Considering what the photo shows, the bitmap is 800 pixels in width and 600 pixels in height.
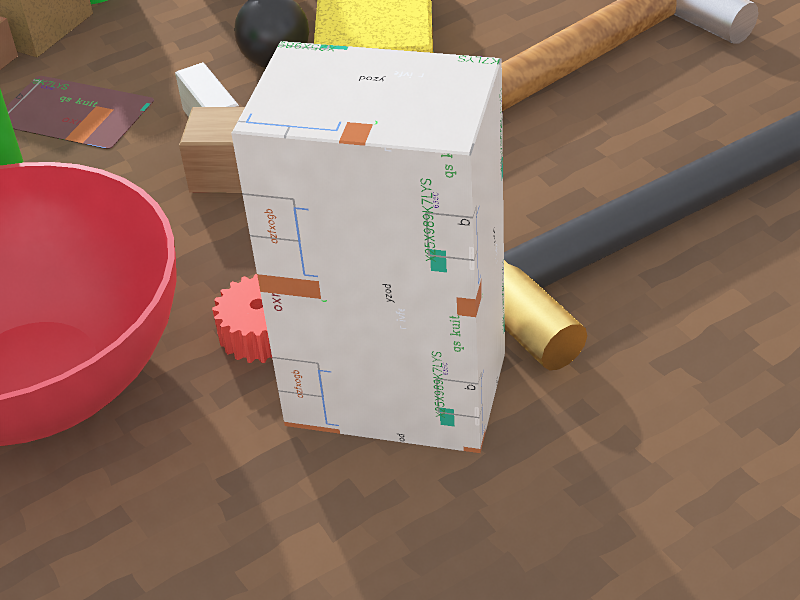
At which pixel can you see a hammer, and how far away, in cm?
[624, 229], 67.8 cm

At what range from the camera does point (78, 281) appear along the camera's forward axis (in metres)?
0.683

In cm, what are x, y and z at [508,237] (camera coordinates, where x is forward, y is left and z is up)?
(70.9, -5.7, 3.3)

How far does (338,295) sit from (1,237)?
8.75 inches

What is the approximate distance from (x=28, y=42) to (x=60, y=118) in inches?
3.11

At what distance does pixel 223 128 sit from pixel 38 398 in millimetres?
229

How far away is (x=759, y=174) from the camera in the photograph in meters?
0.713

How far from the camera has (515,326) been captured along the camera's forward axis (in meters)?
0.636

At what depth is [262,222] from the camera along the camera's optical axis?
534 mm

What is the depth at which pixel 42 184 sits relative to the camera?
67.4cm

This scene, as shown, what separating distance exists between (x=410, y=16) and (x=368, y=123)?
32.1cm

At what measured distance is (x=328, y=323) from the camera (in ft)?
1.857

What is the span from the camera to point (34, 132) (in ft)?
2.638

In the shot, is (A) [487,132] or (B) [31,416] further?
(B) [31,416]

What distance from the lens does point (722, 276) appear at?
67.7cm

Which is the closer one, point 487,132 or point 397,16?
point 487,132

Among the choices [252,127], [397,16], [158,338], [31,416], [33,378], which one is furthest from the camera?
[397,16]

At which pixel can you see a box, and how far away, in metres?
(379, 238), 0.526 metres

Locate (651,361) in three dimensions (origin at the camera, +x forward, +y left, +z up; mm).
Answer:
(637, -120, -29)
